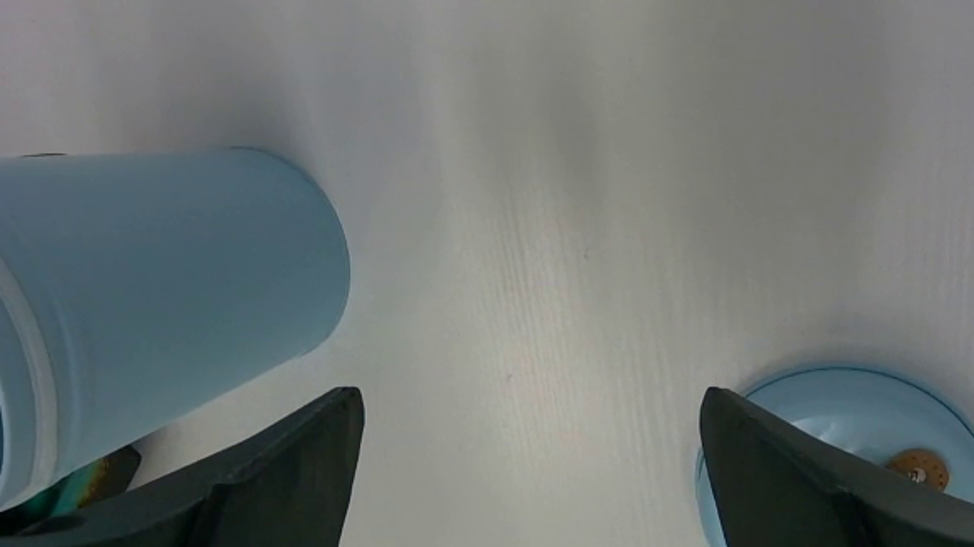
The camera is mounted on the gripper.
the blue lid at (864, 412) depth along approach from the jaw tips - 42 mm.
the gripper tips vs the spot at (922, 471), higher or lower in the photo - Higher.
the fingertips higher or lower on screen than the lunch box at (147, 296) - Lower.
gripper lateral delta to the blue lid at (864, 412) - Right 119 mm.
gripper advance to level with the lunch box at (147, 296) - 55 mm.
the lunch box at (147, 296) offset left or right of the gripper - Left 120 mm.
